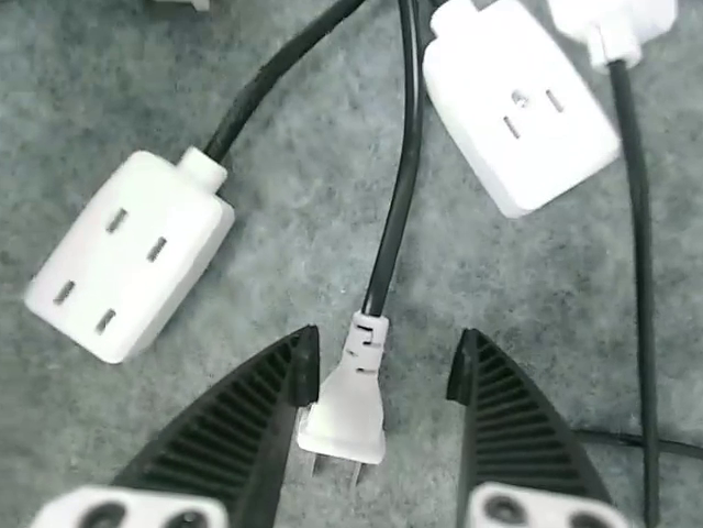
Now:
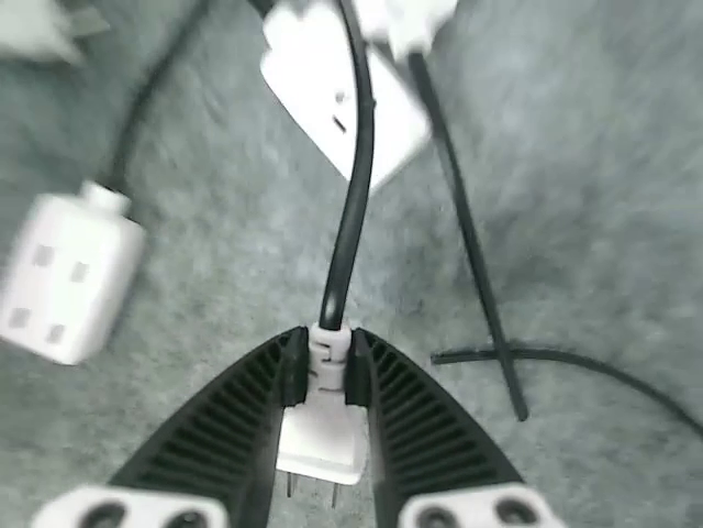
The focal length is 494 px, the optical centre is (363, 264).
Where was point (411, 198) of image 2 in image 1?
[564, 234]
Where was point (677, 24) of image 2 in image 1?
out of view
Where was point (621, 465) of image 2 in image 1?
out of view
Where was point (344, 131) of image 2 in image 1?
[517, 136]
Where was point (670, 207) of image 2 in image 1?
out of view
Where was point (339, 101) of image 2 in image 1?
[517, 102]
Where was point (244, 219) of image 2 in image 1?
[359, 223]
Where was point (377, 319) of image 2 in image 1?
hidden
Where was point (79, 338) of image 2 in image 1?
[138, 329]
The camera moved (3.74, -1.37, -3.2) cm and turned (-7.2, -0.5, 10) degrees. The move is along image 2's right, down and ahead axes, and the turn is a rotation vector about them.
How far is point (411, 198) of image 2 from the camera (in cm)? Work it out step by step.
Same point in image 1: (564, 234)
Lens distortion: small
Without the rotation = (564, 234) rotated by (7.2, 0.5, -10) degrees = (559, 135)
Parallax in x = 559 - 411 = 148 px
Pixels from centre = 559 - 363 = 196 px
Depth = (focal length × move right - pixels from centre × move ahead) / parallax = (494 × 3.74 - 196 × (-3.2)) / 148 = (1847.56 - (-627.2)) / 148 = 2474.76 / 148 = 16.7 cm
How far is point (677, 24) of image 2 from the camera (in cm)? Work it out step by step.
Same point in image 1: out of view, so can't triangulate
Estimated depth ≈ 16.0 cm
